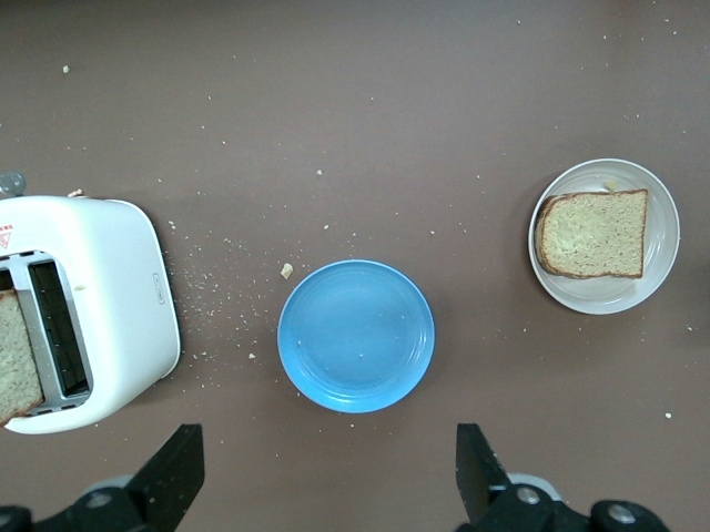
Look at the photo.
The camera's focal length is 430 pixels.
move to the white toaster at <82, 259> in tool frame: Left 9.4 inches / up 2.1 inches / forward 8.9 inches.
the blue plate at <356, 326> lateral position vs fingertips: Right 0.3 inches.
the blue plate at <356, 326> approach depth from the gripper tips: 15.4 inches.
